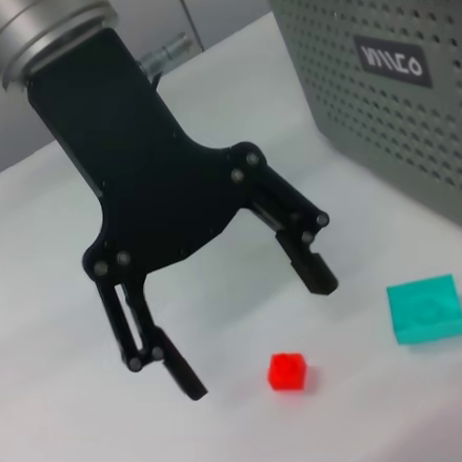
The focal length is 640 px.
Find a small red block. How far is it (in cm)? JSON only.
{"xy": [287, 369], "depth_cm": 31.8}
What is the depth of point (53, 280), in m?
0.494
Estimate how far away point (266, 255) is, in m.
0.406
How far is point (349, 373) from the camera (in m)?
0.310
